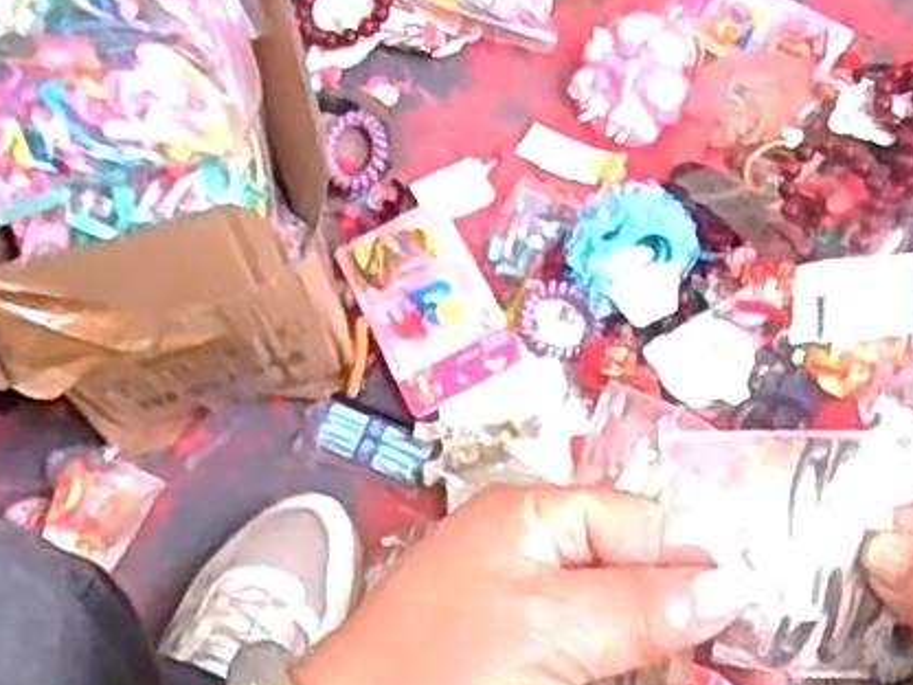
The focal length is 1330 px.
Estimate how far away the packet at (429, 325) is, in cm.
87.0
